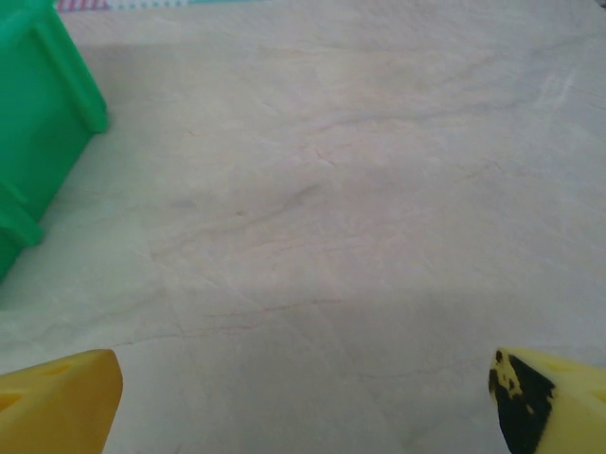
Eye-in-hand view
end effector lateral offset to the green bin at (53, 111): 13.9 centimeters left
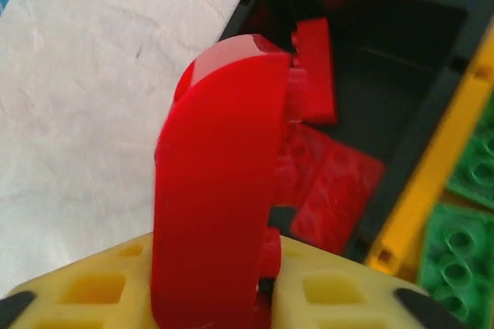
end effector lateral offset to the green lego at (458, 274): 12.7 centimeters right
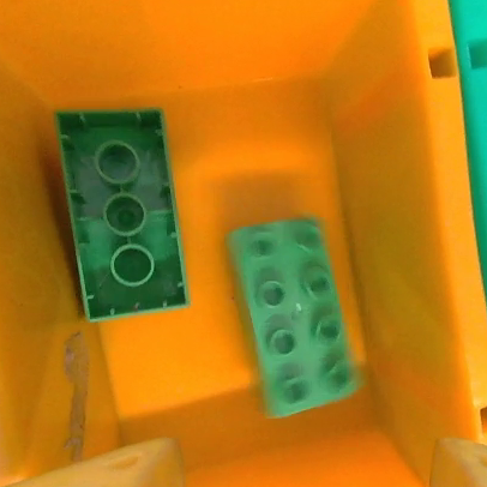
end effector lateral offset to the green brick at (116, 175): 5.9 centimeters left
